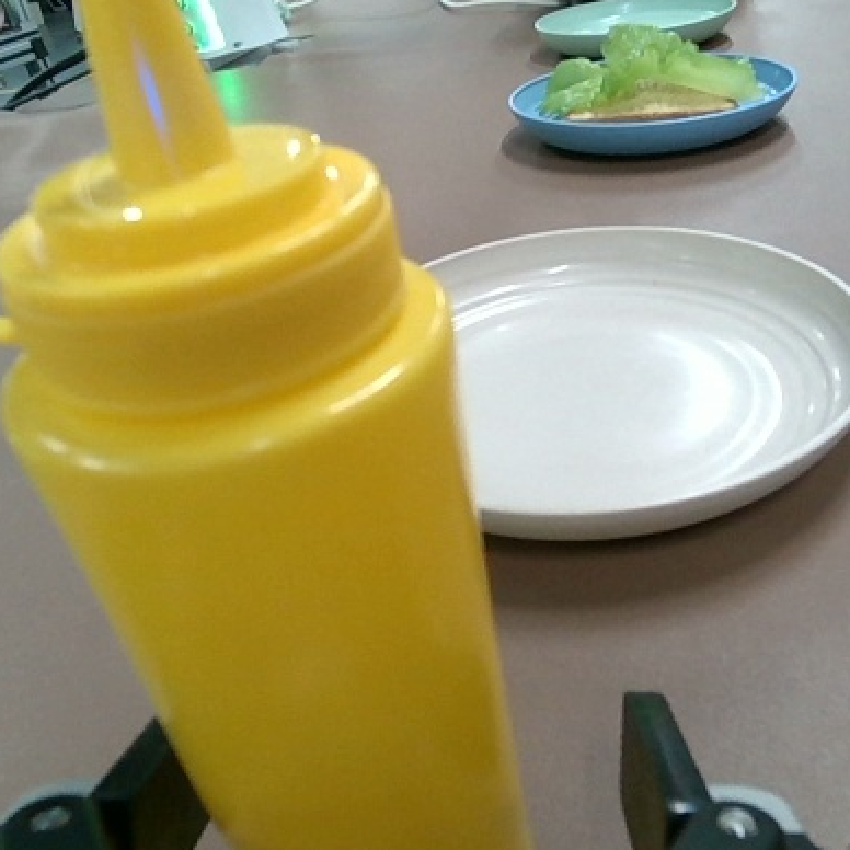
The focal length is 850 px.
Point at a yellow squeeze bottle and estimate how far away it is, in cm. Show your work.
Pixel: (231, 415)
Edge pixels: (19, 452), (452, 385)
Size in the image = sqrt((452 - 19)^2 + (452 - 385)^2) = 438 px
Real size: about 4.0 cm
Distance from the camera = focal length * real size / size in the image = 850 * 4.0 / 438 = 7.8 cm
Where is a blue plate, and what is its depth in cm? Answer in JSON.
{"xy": [684, 134], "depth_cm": 52.5}
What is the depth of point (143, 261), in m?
0.067
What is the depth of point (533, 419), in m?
0.299
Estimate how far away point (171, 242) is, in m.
0.067
